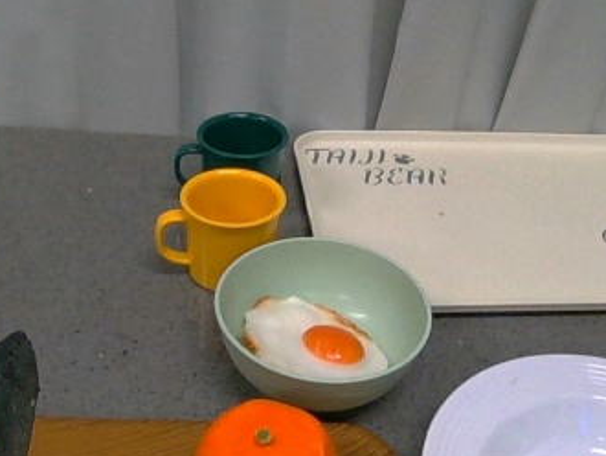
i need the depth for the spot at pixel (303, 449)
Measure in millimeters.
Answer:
~345 millimeters
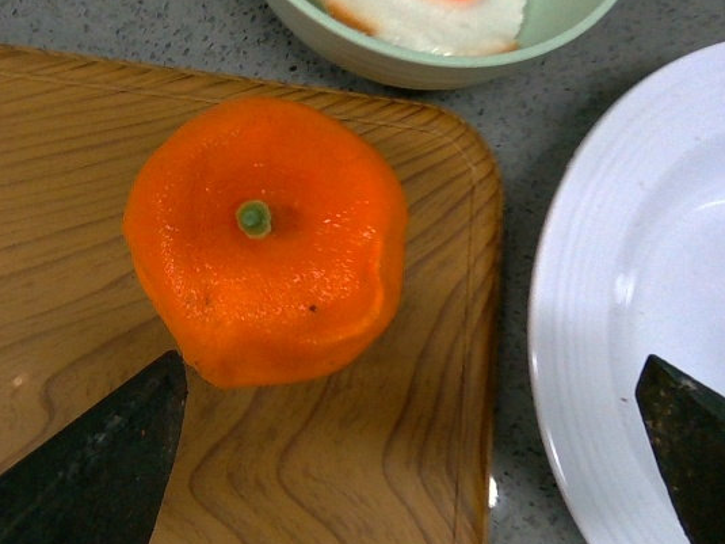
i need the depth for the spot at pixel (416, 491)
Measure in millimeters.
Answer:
~172 millimeters
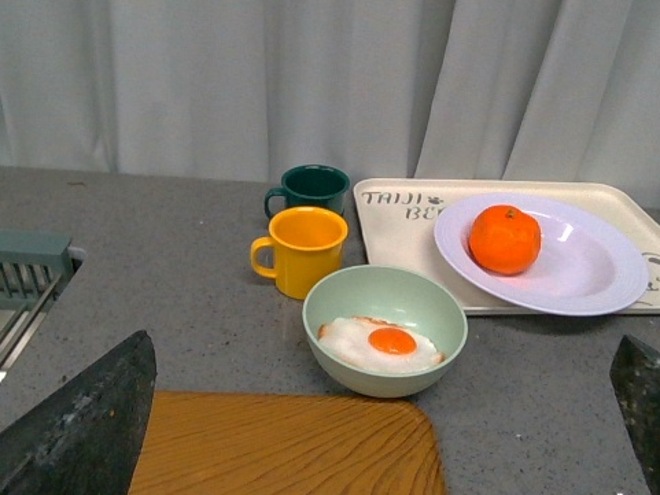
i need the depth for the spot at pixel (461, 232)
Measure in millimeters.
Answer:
~629 millimeters
